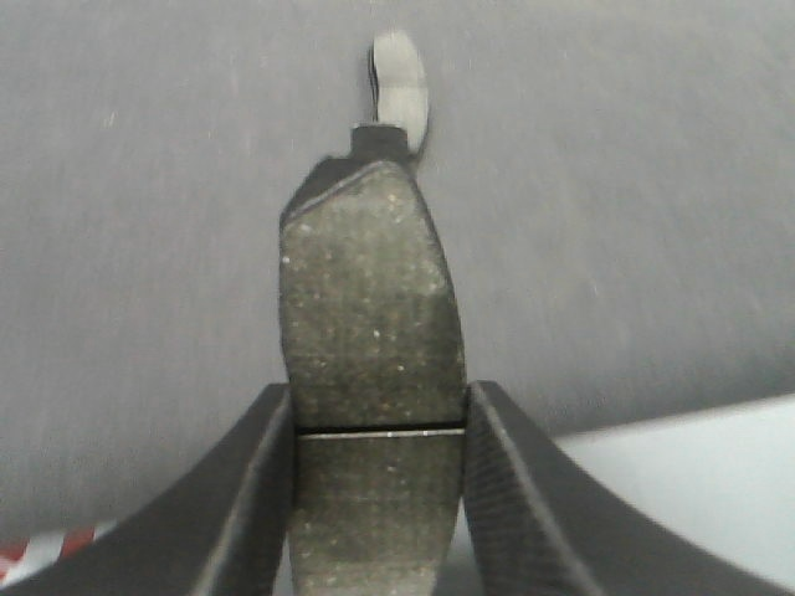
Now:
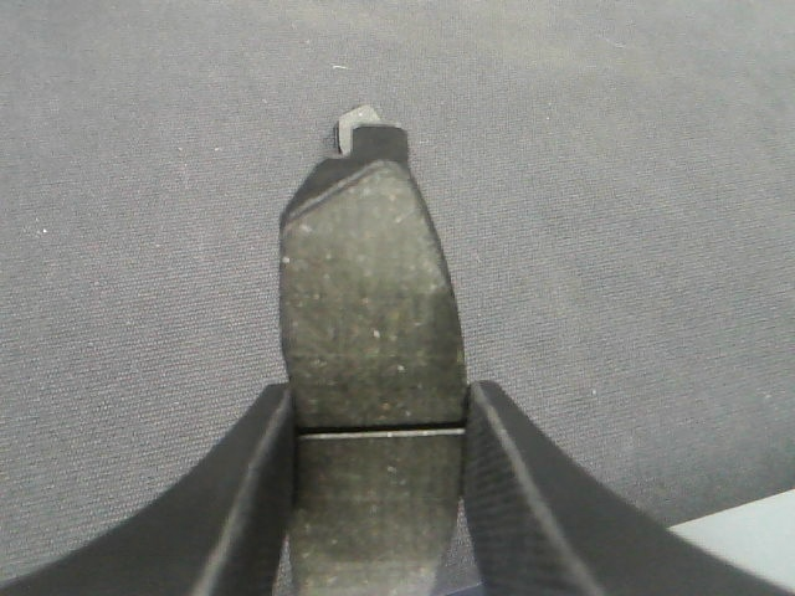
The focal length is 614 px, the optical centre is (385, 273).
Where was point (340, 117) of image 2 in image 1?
[376, 40]
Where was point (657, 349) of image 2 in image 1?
[656, 256]
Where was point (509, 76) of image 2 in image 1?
[533, 15]
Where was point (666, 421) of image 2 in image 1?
[659, 316]
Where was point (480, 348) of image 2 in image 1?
[493, 243]
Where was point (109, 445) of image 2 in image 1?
[164, 295]
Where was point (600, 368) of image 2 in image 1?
[602, 268]
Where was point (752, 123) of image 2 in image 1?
[758, 71]
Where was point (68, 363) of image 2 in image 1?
[130, 227]
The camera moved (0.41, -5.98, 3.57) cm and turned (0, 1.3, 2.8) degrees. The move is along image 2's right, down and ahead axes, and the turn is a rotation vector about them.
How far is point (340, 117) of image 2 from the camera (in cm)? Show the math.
Match in image 1: (376, 40)
Lens distortion: small
Corrected for the turn = (376, 40) rotated by (0, -1.3, -2.8) degrees = (351, 41)
Shift in y = 41 - 117 = -76 px
Pixels from centre = 41 - 273 = -232 px
Depth = (focal length · move down - pixels from centre · move ahead) / shift = (614 · (-5.98) - (-232) · 3.57) / (-76) = (-3671.72 - (-828.24)) / (-76) = -2843.48 / (-76) = 37.4 cm
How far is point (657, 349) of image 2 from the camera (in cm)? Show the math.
Match in image 1: (656, 256)
Lens distortion: small
Corrected for the turn = (656, 256) rotated by (0, -1.3, -2.8) degrees = (638, 243)
Shift in y = 243 - 349 = -106 px
Pixels from centre = 243 - 273 = -30 px
Depth = (focal length · move down - pixels from centre · move ahead) / shift = (614 · (-5.98) - (-30) · 3.57) / (-106) = (-3671.72 - (-107.1)) / (-106) = -3564.62 / (-106) = 33.6 cm
